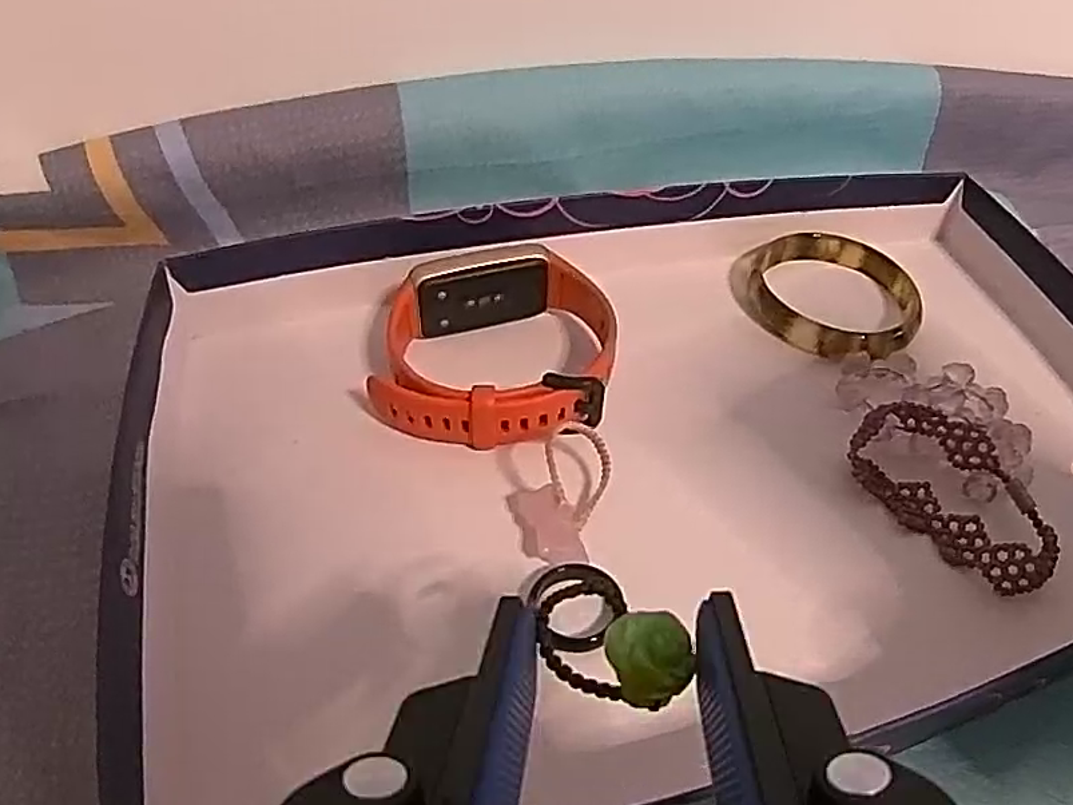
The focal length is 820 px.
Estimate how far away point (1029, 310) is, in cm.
27.7
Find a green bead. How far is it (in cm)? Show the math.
Location: (646, 643)
Edges: (632, 613), (671, 698)
Span in the image = √((671 − 632)² + (698 − 613)²) = 94 px
Actual span ≈ 1.4 cm
Distance = focal length × actual span / span in the image = 820 × 1.4 / 94 = 12.2 cm
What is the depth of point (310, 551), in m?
0.191
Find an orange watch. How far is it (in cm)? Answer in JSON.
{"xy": [483, 286], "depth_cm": 24.2}
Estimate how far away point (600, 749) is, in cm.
16.4
